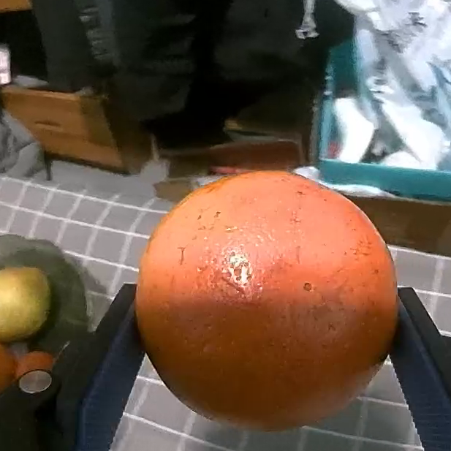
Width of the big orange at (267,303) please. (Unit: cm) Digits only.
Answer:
6.0
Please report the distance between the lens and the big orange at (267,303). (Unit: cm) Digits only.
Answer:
8.7
